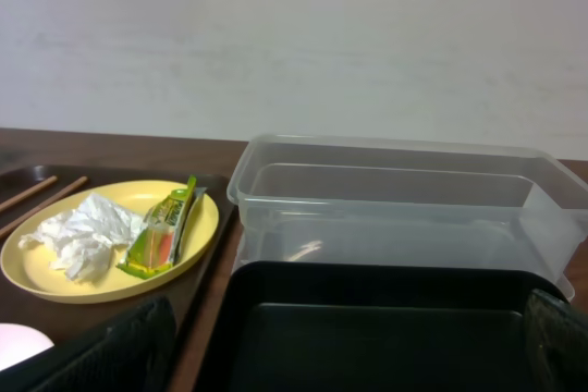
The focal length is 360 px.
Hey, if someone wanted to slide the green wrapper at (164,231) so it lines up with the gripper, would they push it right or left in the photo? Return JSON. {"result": "right"}
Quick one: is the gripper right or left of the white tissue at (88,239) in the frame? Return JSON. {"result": "right"}
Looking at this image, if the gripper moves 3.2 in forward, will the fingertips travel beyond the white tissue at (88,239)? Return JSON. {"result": false}
